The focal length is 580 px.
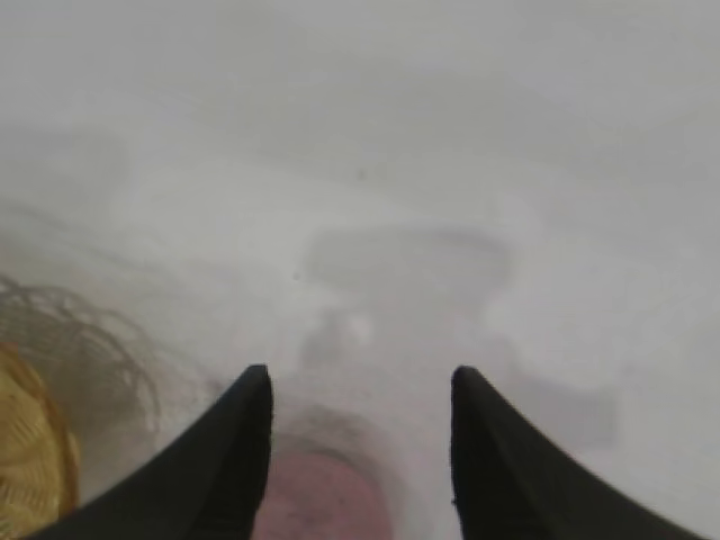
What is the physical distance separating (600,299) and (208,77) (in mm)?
184

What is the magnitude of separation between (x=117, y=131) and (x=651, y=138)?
0.219 m

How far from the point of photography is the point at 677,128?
22.6cm

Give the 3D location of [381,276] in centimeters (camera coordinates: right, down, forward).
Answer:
(0.7, 0.7, 23.1)

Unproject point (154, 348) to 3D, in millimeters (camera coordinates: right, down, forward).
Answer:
(-85, 37, 237)

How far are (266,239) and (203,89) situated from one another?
2.80 inches

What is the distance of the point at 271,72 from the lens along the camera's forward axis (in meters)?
0.246

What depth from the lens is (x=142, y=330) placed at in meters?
0.238

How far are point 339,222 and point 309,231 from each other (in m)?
0.013

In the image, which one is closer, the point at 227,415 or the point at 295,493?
the point at 227,415

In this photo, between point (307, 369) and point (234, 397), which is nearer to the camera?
point (234, 397)

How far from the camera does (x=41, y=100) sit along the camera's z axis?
0.837 ft

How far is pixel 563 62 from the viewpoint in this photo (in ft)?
0.767

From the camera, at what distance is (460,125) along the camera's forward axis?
9.24 inches

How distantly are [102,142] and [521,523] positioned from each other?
0.766 ft

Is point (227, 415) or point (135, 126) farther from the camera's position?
point (135, 126)

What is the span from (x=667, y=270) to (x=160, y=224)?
202mm

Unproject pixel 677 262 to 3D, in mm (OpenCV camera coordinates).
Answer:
(119, 2, 220)

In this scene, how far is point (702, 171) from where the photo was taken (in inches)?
8.79

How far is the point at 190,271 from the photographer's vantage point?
239 millimetres

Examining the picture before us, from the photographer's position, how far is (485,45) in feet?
0.780
